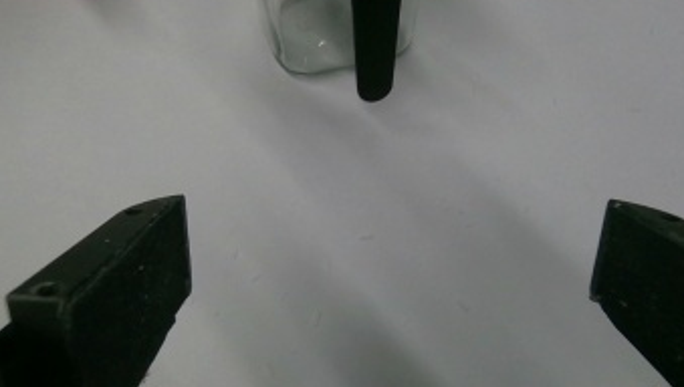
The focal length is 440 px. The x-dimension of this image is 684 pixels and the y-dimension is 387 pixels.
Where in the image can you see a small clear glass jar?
(339,15)

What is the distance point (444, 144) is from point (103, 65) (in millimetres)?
174

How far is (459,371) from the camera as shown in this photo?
15.5cm

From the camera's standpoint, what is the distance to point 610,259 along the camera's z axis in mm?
86

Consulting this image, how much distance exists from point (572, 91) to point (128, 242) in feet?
0.704

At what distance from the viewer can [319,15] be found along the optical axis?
191 mm

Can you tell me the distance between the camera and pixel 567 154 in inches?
7.76

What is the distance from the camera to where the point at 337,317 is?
6.44 inches

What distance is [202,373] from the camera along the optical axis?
0.506 ft

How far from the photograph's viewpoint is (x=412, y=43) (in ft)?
0.754

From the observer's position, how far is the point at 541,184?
0.190 m

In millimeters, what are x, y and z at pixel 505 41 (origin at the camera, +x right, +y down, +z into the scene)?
(88, -82, 231)

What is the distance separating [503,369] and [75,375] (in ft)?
0.452

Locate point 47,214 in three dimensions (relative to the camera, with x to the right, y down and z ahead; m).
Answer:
(-0.122, 0.009, 0.182)

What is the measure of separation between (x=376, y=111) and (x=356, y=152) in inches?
0.99

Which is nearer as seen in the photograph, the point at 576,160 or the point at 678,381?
the point at 678,381

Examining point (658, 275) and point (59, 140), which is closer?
point (658, 275)

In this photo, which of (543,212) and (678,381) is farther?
(543,212)
